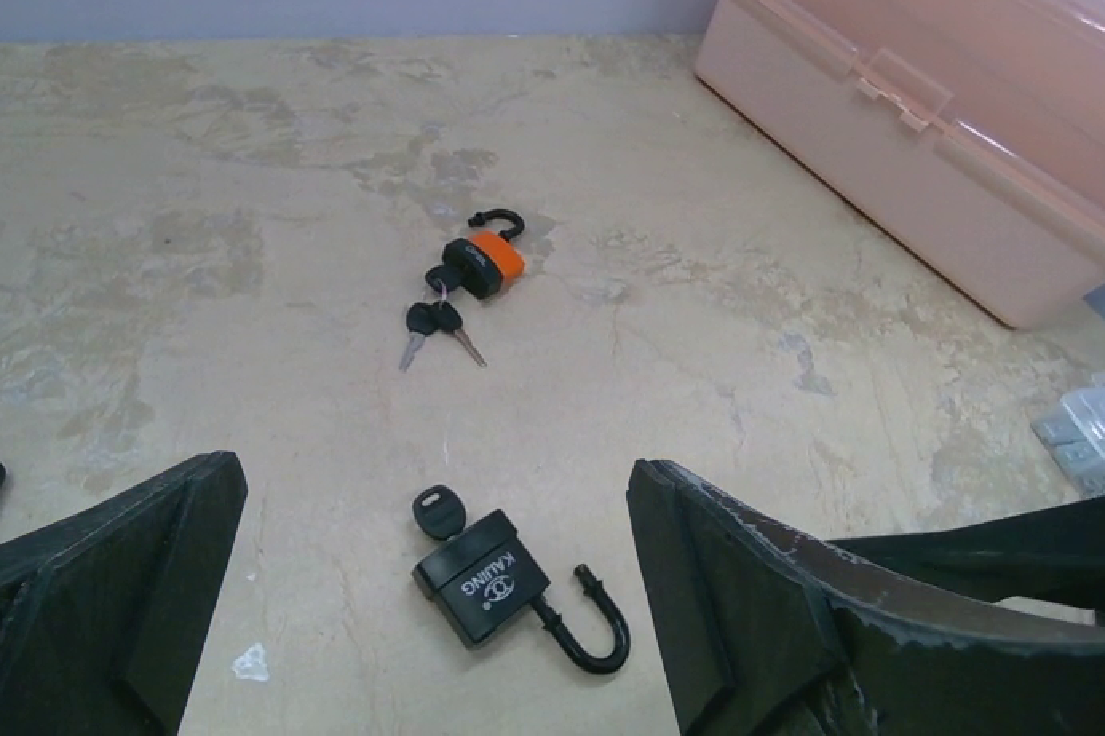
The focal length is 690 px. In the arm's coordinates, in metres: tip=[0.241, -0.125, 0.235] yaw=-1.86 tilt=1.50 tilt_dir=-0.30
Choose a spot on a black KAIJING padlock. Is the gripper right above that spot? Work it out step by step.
Black KAIJING padlock: at (481, 577)
Spot straight below the gripper: (367, 698)
Gap right in the picture ~ 0.050 m
Gap up in the picture ~ 0.052 m
Picture right, in the arm's axes = (cos(yaw), sin(yaw)) = (cos(-1.86), sin(-1.86)) = (-0.285, -0.958)
Picture up, in the arm's axes = (-sin(yaw), cos(yaw)) = (0.958, -0.285)
Move = gap right * picture right + gap up * picture up = 0.050 * (-0.285, -0.958) + 0.052 * (0.958, -0.285) = (0.036, -0.063) m
New position = tip + move = (0.241, -0.125) + (0.036, -0.063) = (0.277, -0.188) m
Distance to move = sqrt(0.036**2 + (-0.063)**2) = 0.073 m
Lined up (within 0.02 m)? 0.073 >= 0.02, so no
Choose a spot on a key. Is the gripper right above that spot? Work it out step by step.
Key: at (447, 320)
Spot straight below the gripper: (367, 698)
Gap right in the picture ~ 0.032 m
Gap up in the picture ~ 0.231 m
Picture right, in the arm's axes = (cos(yaw), sin(yaw)) = (cos(-1.86), sin(-1.86)) = (-0.285, -0.958)
Picture up, in the arm's axes = (-sin(yaw), cos(yaw)) = (0.958, -0.285)
Move = gap right * picture right + gap up * picture up = 0.032 * (-0.285, -0.958) + 0.231 * (0.958, -0.285) = (0.212, -0.096) m
New position = tip + move = (0.241, -0.125) + (0.212, -0.096) = (0.453, -0.221) m
Distance to move = sqrt(0.212**2 + (-0.096)**2) = 0.233 m
Lined up (within 0.02 m)? 0.233 >= 0.02, so no
